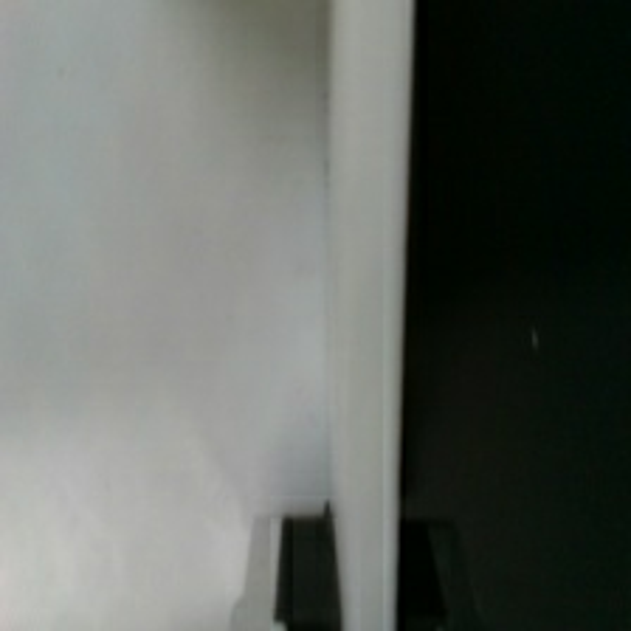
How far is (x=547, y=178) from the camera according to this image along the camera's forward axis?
8.1 cm

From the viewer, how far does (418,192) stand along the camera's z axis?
66 millimetres

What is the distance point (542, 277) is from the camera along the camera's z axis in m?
0.086

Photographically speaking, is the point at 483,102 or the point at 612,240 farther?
the point at 612,240

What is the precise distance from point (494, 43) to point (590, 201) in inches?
1.26

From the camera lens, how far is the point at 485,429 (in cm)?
9.1

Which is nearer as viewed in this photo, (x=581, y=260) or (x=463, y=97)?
(x=463, y=97)

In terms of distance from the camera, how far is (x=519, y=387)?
9.0 cm

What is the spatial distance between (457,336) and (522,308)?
0.044 ft

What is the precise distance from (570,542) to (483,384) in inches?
1.26

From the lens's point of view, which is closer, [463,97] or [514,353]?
[463,97]

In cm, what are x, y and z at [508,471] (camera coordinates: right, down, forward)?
(4.0, 1.9, 9.4)

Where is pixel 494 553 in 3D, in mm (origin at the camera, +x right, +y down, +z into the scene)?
(38, 30, 97)

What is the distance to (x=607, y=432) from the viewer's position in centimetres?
9.4

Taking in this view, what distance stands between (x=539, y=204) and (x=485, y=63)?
0.082ft

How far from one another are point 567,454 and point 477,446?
2.0cm

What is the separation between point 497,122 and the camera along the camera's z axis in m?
0.066

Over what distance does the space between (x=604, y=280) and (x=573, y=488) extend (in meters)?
0.026

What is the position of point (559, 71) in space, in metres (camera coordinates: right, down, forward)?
(0.042, -0.024, 0.079)

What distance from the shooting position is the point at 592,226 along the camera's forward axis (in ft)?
0.280

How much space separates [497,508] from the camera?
9.5 centimetres
